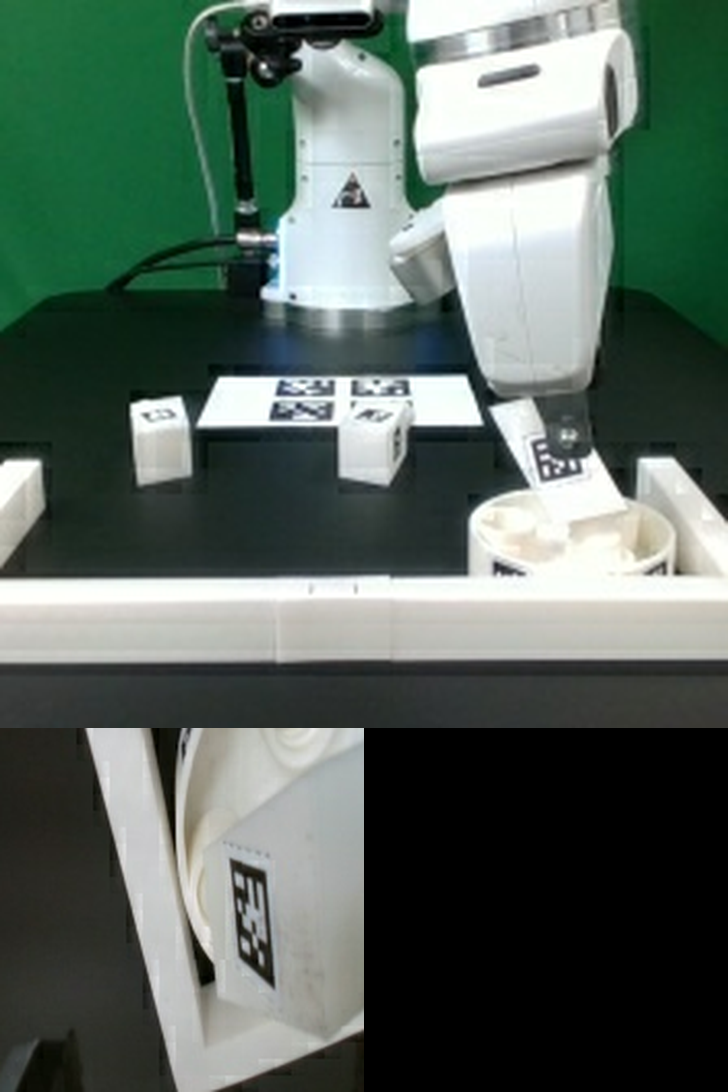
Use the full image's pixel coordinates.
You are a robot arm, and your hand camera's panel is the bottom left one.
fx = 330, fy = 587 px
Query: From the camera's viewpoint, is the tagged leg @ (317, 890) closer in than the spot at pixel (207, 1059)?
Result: yes
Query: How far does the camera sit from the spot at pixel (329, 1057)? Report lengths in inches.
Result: The depth is 8.9 in.
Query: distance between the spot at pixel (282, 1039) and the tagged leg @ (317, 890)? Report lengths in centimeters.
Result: ~12.0 cm
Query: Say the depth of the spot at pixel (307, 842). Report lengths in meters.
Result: 0.069 m from the camera.
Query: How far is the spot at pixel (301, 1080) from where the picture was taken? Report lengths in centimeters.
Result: About 23.2 cm from the camera.
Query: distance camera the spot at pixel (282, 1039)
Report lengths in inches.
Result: I'd estimate 7.0 in.
